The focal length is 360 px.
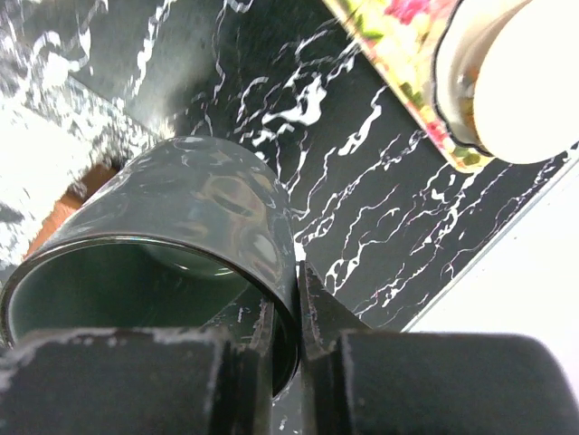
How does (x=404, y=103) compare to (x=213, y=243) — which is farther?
(x=404, y=103)

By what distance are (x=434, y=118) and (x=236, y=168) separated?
24.4cm

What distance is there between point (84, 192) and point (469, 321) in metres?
0.434

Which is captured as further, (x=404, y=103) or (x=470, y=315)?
(x=470, y=315)

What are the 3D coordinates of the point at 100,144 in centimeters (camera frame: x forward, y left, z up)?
(27.8, 15.2, 6.1)

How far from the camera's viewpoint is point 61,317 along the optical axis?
11.8 cm

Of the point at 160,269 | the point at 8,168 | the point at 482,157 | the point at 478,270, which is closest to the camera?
the point at 160,269

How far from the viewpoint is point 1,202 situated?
0.283m

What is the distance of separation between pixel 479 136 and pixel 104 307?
25.7 centimetres

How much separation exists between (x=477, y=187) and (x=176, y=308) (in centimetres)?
32.4

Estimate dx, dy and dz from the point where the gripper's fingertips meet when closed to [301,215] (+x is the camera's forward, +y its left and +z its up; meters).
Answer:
(0.189, -0.010, 0.025)

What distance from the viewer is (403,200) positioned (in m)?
0.352

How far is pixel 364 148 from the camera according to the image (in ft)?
1.054

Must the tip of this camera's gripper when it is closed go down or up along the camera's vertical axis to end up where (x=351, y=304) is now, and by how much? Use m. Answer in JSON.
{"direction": "down", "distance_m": 0.073}

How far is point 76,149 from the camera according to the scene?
0.907 feet

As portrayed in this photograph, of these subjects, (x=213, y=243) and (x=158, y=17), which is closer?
(x=213, y=243)

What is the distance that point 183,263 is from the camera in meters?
0.170

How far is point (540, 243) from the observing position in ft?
1.352

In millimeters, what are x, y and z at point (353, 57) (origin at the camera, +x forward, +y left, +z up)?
(286, -49, 133)

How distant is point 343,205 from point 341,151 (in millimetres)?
52

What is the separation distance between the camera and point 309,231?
1.138 ft

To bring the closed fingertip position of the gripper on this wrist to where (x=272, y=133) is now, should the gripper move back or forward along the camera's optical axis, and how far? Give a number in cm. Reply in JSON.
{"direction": "forward", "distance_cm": 15.1}

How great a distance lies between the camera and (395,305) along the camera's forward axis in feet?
1.343

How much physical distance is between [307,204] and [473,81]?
0.166 metres

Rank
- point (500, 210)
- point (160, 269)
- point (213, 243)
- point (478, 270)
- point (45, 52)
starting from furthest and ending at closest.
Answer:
point (478, 270)
point (500, 210)
point (45, 52)
point (160, 269)
point (213, 243)

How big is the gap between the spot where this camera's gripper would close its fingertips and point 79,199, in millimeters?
152

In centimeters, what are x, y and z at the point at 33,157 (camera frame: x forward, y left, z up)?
(27.3, 20.2, 5.0)
